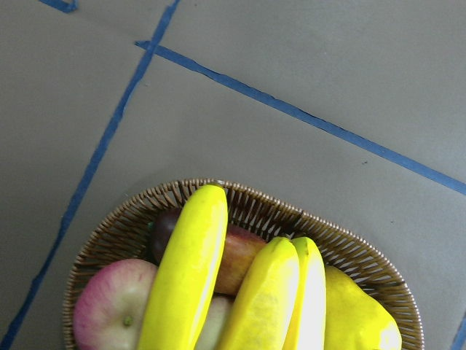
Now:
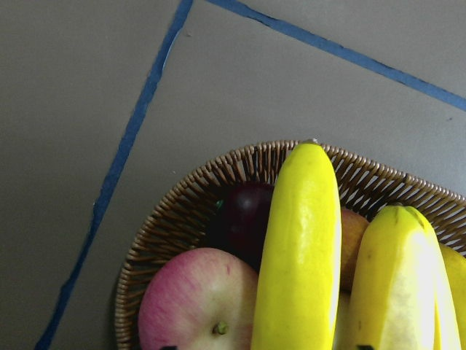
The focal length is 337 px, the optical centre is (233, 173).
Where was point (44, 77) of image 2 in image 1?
[32, 115]
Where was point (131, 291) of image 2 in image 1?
[76, 287]
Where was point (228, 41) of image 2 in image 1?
[177, 90]
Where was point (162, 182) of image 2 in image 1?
[116, 202]
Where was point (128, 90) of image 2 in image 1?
[95, 127]
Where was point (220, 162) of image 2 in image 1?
[150, 192]
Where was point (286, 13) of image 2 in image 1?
[227, 68]
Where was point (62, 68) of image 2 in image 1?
[45, 108]
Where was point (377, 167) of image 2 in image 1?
[278, 203]
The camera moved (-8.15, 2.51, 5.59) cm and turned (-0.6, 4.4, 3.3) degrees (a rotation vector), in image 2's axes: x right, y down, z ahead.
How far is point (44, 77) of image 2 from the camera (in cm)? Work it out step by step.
In image 1: (32, 115)
Lens distortion: small
Without the rotation = (32, 115) rotated by (0.6, -4.4, -3.3) degrees = (-9, 121)
Parallax in x = -9 - 44 = -53 px
Pixels from centre = -9 - 233 = -242 px
Depth = (focal length * move right - pixels from centre * move ahead) / parallax = (337 * (-8.15) - (-242) * 5.59) / (-53) = (-2746.55 - (-1352.78)) / (-53) = -1393.77 / (-53) = 26.3 cm
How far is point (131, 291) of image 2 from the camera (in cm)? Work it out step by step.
In image 1: (76, 287)
Lens distortion: small
Without the rotation = (76, 287) rotated by (0.6, -4.4, -3.3) degrees = (51, 297)
Parallax in x = 51 - 131 = -80 px
Pixels from centre = 51 - 233 = -182 px
Depth = (focal length * move right - pixels from centre * move ahead) / parallax = (337 * (-8.15) - (-182) * 5.59) / (-80) = (-2746.55 - (-1017.38)) / (-80) = -1729.17 / (-80) = 21.6 cm
